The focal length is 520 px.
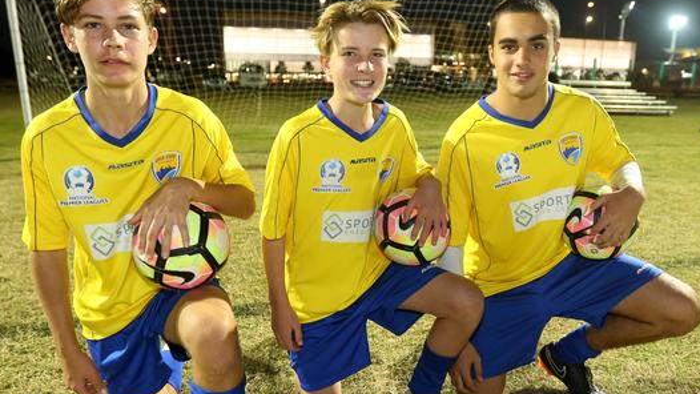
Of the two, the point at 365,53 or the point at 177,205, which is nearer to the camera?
the point at 177,205

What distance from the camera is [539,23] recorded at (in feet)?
7.62

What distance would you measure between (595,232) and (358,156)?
1.09 m

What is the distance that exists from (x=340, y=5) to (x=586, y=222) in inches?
57.5

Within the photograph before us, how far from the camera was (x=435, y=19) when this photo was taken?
10601 millimetres

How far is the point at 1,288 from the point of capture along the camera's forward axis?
354 cm

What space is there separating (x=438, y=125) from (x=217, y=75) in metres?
6.57

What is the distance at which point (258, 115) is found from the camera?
15.6 meters

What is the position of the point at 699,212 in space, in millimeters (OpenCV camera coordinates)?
(3577, 156, 5308)

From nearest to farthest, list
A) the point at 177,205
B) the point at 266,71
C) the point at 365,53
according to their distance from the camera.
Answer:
the point at 177,205 → the point at 365,53 → the point at 266,71

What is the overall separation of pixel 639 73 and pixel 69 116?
42.2 metres

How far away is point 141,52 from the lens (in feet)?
6.67

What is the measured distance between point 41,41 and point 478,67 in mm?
10328

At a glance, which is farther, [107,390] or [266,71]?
[266,71]

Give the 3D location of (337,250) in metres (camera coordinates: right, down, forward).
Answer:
(-0.05, 0.24, 2.30)

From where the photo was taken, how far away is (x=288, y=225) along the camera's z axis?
7.65 feet

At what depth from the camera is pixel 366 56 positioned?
2.26 m

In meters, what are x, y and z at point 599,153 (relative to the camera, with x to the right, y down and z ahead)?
(1.23, -0.21, 2.56)

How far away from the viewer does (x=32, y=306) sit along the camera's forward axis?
10.7 ft

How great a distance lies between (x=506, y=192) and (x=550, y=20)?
2.69 feet

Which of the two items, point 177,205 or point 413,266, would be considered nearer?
point 177,205

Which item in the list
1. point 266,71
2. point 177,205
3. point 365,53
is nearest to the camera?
point 177,205

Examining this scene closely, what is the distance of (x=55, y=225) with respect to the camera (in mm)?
2036
